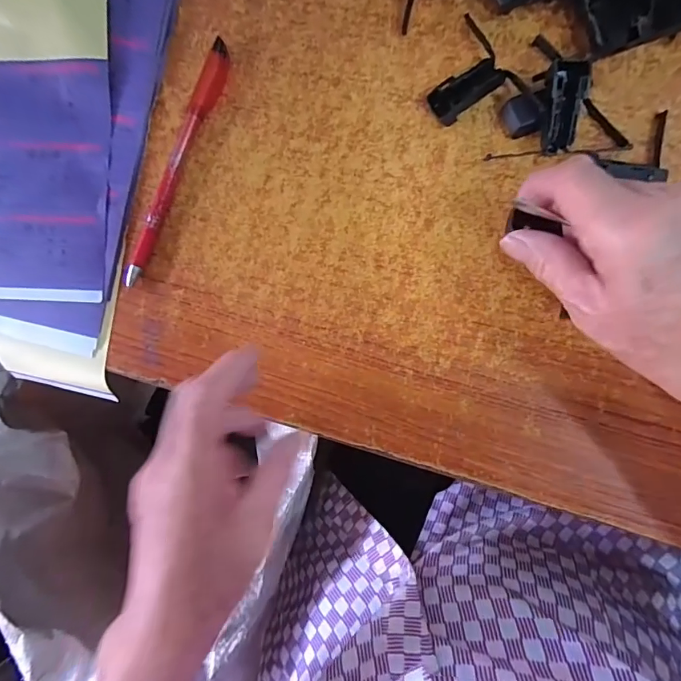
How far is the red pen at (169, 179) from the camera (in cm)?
30.0
